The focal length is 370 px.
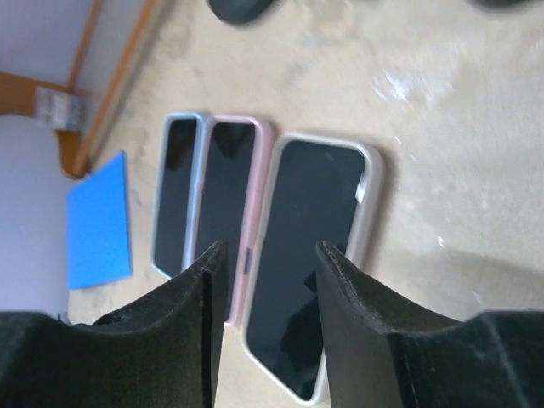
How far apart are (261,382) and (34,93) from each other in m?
0.59

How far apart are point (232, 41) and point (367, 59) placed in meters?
0.14

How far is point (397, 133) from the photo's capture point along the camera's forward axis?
18.5cm

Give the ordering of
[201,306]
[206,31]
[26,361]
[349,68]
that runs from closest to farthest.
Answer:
[26,361] < [201,306] < [349,68] < [206,31]

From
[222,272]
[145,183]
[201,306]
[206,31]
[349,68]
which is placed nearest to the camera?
[201,306]

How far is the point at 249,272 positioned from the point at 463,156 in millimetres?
154

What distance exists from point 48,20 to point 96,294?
45.2 cm

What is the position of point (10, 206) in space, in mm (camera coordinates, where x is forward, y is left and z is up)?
(617, 438, -4)

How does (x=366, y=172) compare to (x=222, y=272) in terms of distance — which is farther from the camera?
(x=366, y=172)

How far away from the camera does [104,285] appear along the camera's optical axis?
0.51 m

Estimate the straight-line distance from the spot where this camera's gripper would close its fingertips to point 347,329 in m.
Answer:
0.07

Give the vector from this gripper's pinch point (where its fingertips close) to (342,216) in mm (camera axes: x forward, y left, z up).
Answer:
(44, -37, 11)

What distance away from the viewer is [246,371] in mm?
268

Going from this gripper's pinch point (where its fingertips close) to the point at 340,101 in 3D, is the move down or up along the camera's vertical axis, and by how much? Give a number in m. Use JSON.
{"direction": "up", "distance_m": 0.077}

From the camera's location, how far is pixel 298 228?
21.8 centimetres

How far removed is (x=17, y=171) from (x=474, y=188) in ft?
2.27

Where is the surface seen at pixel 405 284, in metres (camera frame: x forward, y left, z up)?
(0.178, -0.065, -0.039)

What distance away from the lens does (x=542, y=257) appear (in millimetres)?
136

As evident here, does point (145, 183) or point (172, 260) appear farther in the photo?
point (145, 183)

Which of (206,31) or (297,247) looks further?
(206,31)

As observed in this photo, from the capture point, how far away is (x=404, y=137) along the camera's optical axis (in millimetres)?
182

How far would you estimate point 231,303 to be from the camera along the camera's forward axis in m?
0.26

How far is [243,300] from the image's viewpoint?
26.0 centimetres

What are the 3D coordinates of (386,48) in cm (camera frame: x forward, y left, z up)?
(19.1, -5.9, 8.1)

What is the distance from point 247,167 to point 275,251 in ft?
0.20

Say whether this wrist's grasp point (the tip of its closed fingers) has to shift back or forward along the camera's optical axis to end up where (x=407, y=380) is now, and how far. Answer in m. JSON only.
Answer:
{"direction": "back", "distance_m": 0.093}

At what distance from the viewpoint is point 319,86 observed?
0.741 feet
